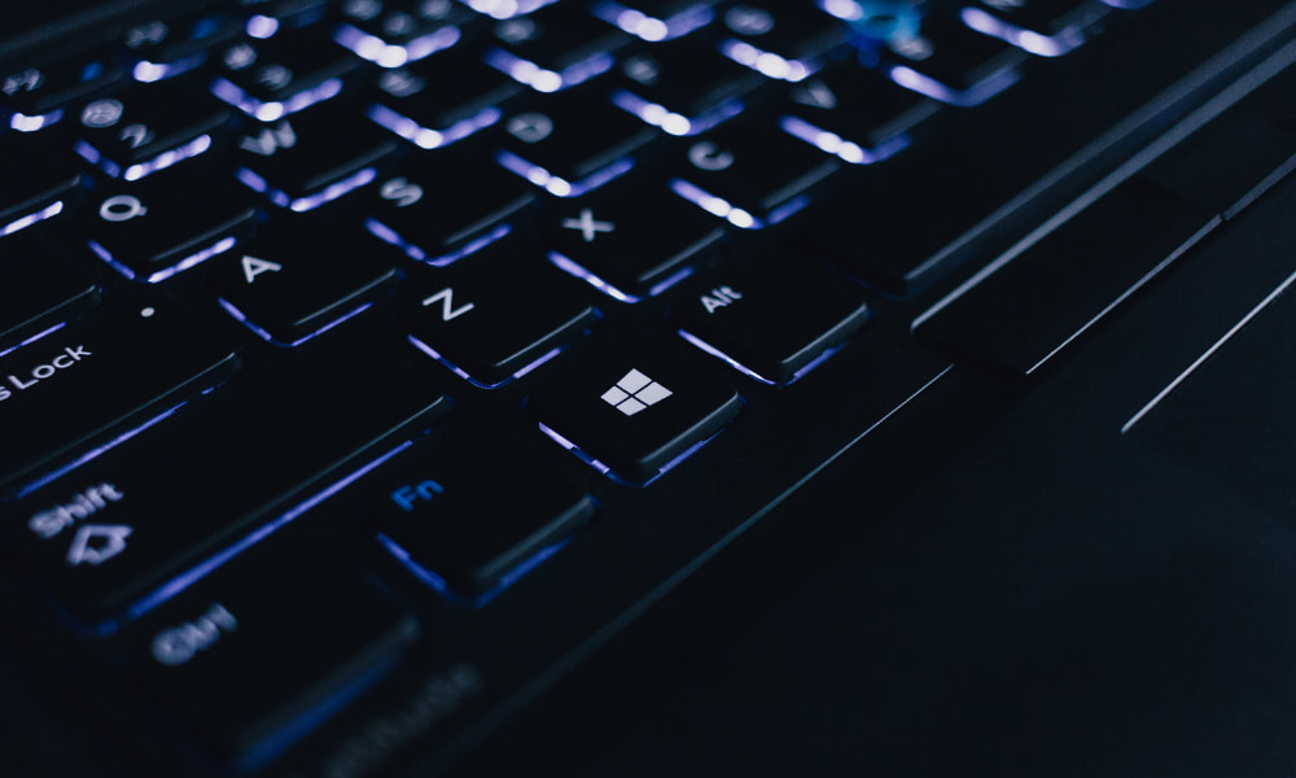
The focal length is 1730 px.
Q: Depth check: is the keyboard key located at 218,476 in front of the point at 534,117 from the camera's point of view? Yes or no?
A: Yes
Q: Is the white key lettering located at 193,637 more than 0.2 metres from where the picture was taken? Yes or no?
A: No
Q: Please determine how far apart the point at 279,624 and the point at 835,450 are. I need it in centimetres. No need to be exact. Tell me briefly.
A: Between the point at 279,624 and the point at 835,450, the distance is 5 centimetres.
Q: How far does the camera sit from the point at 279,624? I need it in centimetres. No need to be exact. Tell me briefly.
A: The point at 279,624 appears at a camera distance of 13 centimetres.
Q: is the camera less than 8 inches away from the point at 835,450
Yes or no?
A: Yes
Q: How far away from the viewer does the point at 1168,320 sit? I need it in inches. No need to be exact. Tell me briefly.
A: In this image, the depth of the point at 1168,320 is roughly 6 inches.
